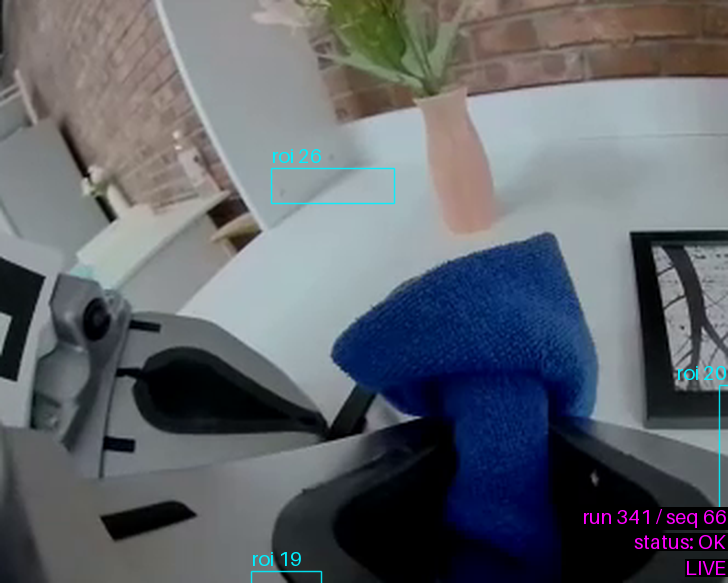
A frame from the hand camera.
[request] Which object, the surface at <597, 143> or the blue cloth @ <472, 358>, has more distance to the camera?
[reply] the surface at <597, 143>
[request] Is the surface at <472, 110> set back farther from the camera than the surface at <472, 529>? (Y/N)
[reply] Y
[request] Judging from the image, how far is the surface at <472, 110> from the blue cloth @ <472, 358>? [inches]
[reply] 19.0 inches
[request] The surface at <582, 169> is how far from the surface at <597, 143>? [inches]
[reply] 3.5 inches
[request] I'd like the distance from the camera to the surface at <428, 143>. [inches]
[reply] 10.7 inches
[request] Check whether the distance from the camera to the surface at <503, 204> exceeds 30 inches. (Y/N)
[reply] N
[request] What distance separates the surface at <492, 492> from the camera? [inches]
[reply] 3.0 inches
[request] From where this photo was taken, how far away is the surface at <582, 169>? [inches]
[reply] 11.9 inches
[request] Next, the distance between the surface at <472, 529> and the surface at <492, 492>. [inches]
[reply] 0.5 inches
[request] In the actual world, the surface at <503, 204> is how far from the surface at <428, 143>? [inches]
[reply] 4.2 inches
